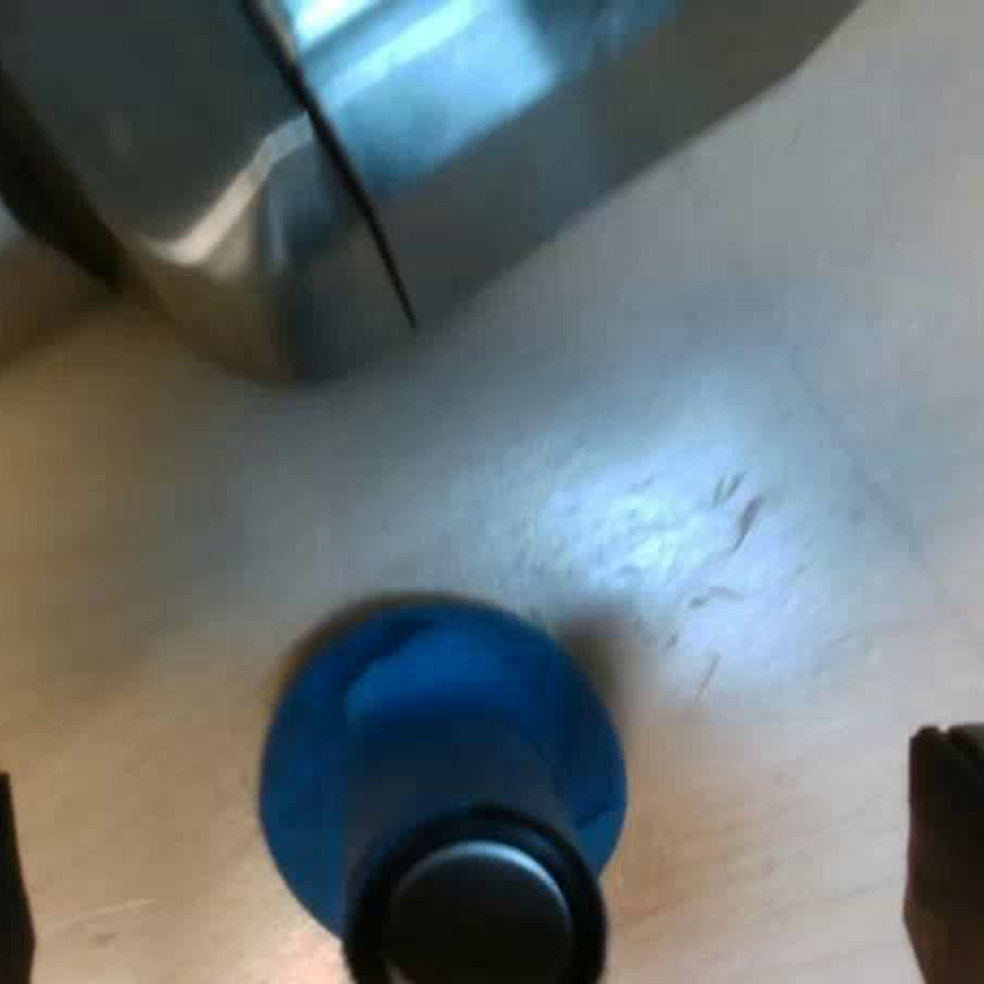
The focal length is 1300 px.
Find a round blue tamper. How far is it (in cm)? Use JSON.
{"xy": [443, 808], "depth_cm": 12.7}
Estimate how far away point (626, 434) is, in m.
0.19
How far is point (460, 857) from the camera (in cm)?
12.2
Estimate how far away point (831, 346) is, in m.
0.19
